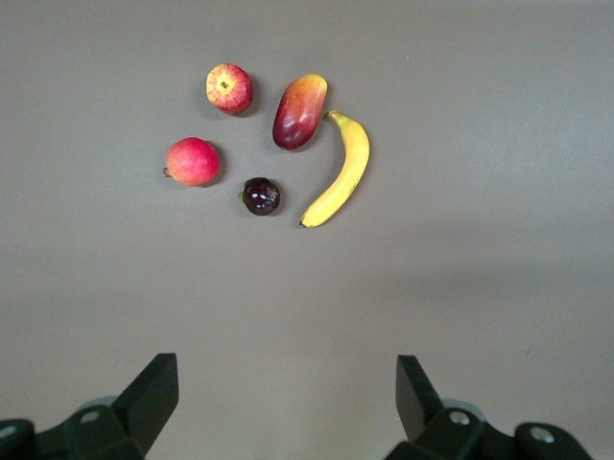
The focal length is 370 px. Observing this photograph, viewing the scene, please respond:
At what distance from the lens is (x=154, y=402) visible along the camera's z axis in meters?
0.129

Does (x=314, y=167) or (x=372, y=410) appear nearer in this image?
(x=314, y=167)

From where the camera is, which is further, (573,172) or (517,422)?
(517,422)

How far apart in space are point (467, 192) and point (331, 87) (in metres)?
0.278

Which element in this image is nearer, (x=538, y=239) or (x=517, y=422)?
(x=538, y=239)

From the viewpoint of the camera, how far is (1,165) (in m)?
0.641

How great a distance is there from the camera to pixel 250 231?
0.633 metres

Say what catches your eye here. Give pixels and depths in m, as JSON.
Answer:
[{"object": "yellow banana", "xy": [341, 173], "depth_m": 0.581}, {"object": "red-and-yellow mango-like fruit", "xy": [299, 111], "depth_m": 0.551}, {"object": "small dark round fruit", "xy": [261, 195], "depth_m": 0.573}, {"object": "apple", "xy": [230, 88], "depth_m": 0.546}, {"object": "plain pink-red round fruit", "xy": [191, 162], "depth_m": 0.562}]

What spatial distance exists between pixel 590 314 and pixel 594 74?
0.386 m

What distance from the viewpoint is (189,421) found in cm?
68.4

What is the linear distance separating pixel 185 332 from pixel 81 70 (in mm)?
479

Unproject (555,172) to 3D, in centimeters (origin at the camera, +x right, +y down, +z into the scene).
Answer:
(39.4, -10.0, 59.1)

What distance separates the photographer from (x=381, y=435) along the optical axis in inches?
26.21

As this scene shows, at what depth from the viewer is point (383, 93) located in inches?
23.37

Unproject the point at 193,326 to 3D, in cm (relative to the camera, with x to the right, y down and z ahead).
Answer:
(-20.8, 16.4, 66.0)

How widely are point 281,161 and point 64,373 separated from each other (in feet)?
1.846

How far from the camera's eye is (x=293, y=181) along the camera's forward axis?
24.37 inches

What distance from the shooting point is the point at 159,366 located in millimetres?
136
